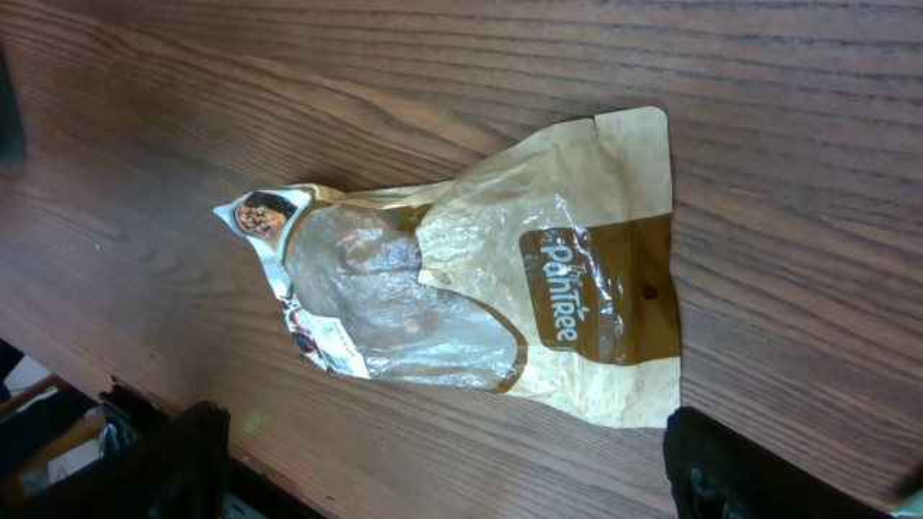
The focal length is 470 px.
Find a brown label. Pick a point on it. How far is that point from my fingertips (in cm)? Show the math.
Where the fingertips would meet: pixel (456, 428), depth ≈ 9.5 cm
Brown label: pixel (597, 267), depth ≈ 19.9 cm
Forward = object depth - fingertip depth = 19.9 - 9.5 = 10.4 cm
Right of the fingertips ≈ 6.0 cm
Down from the fingertips ≈ -3.0 cm
Straight-line distance = √(forward² + right² + down²) = √(10.4² + 6.0² + (-3.0)²) = 12.4 cm
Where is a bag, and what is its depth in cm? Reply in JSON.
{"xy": [479, 281], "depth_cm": 21.4}
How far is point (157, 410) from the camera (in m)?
0.48
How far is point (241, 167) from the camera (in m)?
0.30
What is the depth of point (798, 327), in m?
0.19
